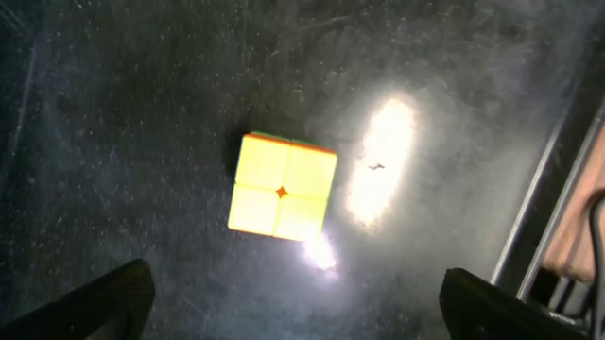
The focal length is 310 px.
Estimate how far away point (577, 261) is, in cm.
23.4
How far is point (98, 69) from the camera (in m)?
0.204
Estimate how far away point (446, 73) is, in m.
0.216
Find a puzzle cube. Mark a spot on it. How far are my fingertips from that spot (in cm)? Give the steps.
Where the fingertips would meet: pixel (301, 268), depth ≈ 9.9 cm
Puzzle cube: pixel (285, 185), depth ≈ 16.9 cm
Forward = object depth - fingertip depth = 16.9 - 9.9 = 7.0 cm
Right of the fingertips ≈ -0.9 cm
Down from the fingertips ≈ -2.4 cm
Total distance = sqrt(forward^2 + right^2 + down^2) = sqrt(7.0^2 + (-0.9)^2 + (-2.4)^2) = 7.5 cm
